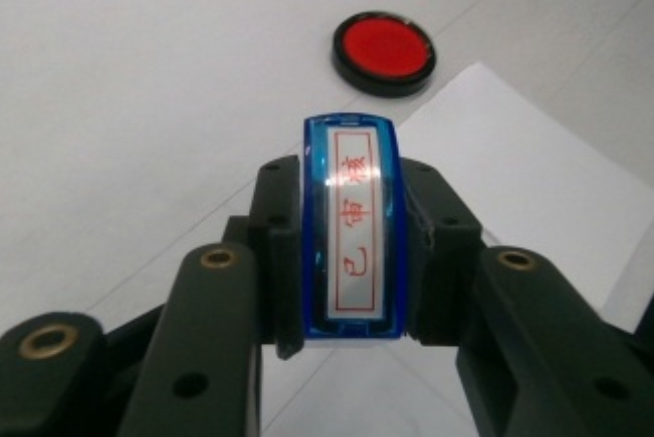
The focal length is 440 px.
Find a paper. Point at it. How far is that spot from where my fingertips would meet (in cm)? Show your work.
Where the fingertips would meet: at (333, 216), depth ~ 10.8 cm
Paper: at (558, 204), depth ~ 25.4 cm
Forward = object depth - fingertip depth = 25.4 - 10.8 = 14.6 cm
Right of the fingertips ~ 13.8 cm
Down from the fingertips ~ -1.4 cm
Straight-line distance = sqrt(forward**2 + right**2 + down**2) = sqrt(14.6**2 + 13.8**2 + (-1.4)**2) = 20.1 cm
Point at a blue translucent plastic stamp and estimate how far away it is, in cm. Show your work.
Position in the image: (353, 198)
Edge pixels: (354, 113), (354, 337)
Apparent size = 337 - 113 = 224 px
Real size ~ 4.4 cm
Distance from the camera = focal length * real size / apparent size = 440 * 4.4 / 224 = 8.6 cm
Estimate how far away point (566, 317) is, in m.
0.063
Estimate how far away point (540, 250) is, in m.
0.237
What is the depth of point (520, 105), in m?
0.289
